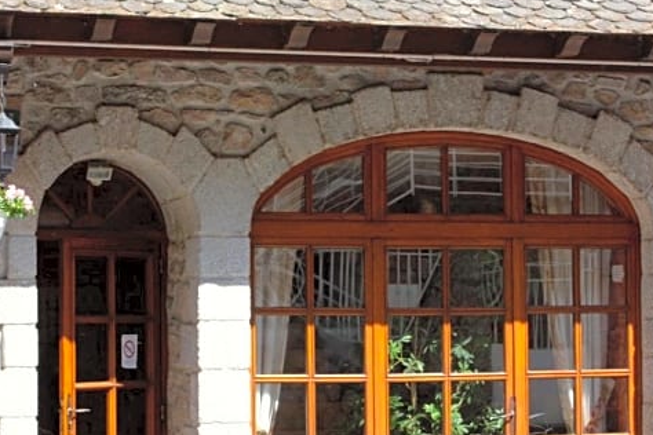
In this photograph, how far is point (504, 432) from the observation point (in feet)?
34.8

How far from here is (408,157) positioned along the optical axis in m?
10.5

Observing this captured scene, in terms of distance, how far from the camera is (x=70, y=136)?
955 centimetres

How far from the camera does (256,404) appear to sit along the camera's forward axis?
1021 centimetres

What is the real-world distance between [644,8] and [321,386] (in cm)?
286

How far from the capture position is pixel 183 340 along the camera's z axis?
10064 millimetres

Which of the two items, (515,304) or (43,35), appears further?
(515,304)

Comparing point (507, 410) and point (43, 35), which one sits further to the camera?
point (507, 410)

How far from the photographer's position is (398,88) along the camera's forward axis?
401 inches

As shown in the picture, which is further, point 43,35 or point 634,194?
point 634,194

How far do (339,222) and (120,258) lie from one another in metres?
1.31

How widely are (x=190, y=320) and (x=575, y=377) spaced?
250 cm

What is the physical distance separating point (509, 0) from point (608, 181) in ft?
5.06

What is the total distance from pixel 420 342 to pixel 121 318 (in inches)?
70.8

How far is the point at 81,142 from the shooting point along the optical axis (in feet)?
31.4

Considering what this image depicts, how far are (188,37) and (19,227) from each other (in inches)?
54.7

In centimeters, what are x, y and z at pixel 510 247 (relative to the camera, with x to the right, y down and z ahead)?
(112, 18, 1062)

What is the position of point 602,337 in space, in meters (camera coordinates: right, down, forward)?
(1.72, 0.75, 10.87)

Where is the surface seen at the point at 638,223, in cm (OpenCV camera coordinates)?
(192, 4, 1082)

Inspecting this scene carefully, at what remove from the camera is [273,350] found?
10259mm

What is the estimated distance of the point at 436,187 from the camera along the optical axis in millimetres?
10559
